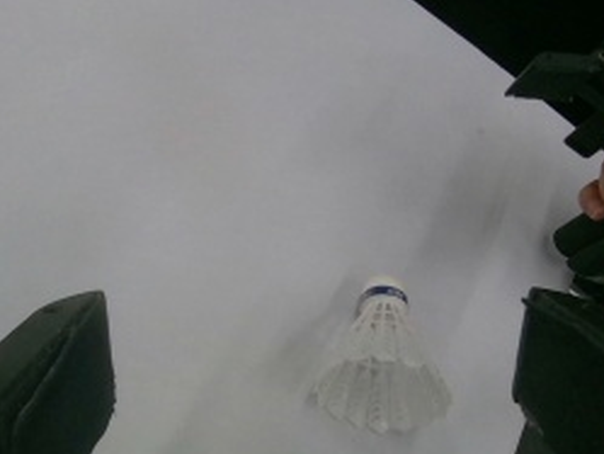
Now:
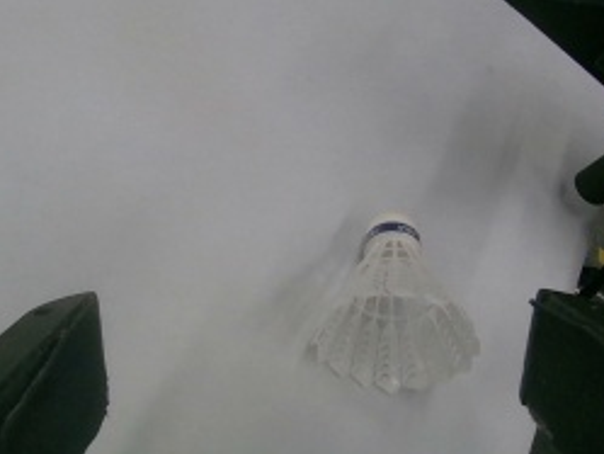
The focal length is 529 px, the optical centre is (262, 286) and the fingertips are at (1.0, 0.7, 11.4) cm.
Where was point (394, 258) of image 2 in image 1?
[382, 320]
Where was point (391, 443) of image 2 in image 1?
out of view
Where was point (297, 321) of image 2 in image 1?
[300, 371]
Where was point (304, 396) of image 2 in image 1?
[306, 437]
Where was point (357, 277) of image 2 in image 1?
[353, 334]
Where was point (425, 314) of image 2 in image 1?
[411, 366]
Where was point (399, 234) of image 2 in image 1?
[388, 297]
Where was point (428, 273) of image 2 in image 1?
[408, 336]
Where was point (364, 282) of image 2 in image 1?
[358, 338]
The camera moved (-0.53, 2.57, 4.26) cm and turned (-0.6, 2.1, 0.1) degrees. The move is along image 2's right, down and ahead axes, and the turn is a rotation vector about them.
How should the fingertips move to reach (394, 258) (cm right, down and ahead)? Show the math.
Match in image 1: (382, 320)
Lens distortion: small
With the camera's turn undone = (382, 320) rotated by (0.6, -2.1, -0.1) degrees = (362, 314)
Shift in y = 314 - 258 = 56 px
Pixels from centre = 314 - 286 = 28 px
Depth = (focal length * move down - pixels from centre * move ahead) / shift = (529 * 2.57 - 28 * 4.26) / 56 = (1359.53 - 119.28) / 56 = 1240.25 / 56 = 22.1 cm
Right of the camera = (x - centre x) * depth / focal length = (394 - 262) * 22.1 / 529 = 5.5 cm
Down from the camera = (y - centre y) * depth / focal length = (258 - 286) * 22.1 / 529 = -1.2 cm
Offset = (right, down, depth) - fingertips = (5.5, -1.2, 22.1) - (1.0, 0.7, 11.4) = (4.5, -1.9, 10.7) cm
Between the fingers? no
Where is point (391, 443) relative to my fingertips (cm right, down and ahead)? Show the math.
Match in image 1: out of view, so can't triangulate
Estimated depth ≈ 22.6 cm
Right of the camera = (x - centre x) * depth / focal length = (391 - 262) * 22.6 / 529 = 5.5 cm
Down from the camera = (y - centre y) * depth / focal length = (443 - 286) * 22.6 / 529 = 6.7 cm
Offset = (right, down, depth) - fingertips = (5.5, 6.7, 22.6) - (1.0, 0.7, 11.4) = (4.5, 6.0, 11.2) cm
Between the fingers? no
